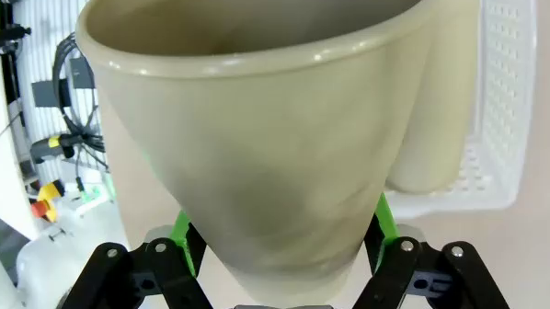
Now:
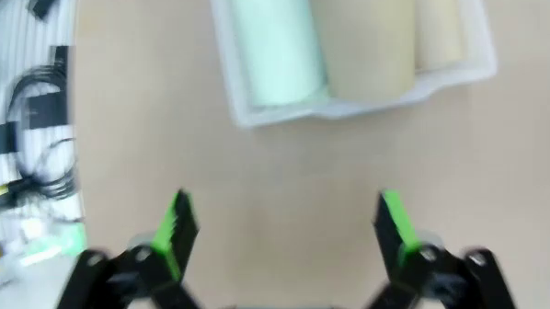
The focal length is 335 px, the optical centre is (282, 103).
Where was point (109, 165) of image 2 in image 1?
[138, 165]
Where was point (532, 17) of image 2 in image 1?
out of view
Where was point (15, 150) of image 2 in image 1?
[68, 104]
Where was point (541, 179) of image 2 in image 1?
out of view
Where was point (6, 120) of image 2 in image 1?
[58, 77]
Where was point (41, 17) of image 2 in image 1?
out of view
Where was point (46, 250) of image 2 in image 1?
[98, 197]
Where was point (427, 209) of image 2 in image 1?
hidden
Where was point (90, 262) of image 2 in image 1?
on the gripper
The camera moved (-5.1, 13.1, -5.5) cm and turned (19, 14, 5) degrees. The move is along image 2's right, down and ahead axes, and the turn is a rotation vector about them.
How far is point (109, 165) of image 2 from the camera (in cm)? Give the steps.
Same point in image 1: (138, 165)
Lens distortion: too large to triangulate
Depth ≈ 32.3 cm
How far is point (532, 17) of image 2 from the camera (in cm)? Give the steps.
Same point in image 1: out of view, so can't triangulate
Depth ≈ 29.7 cm
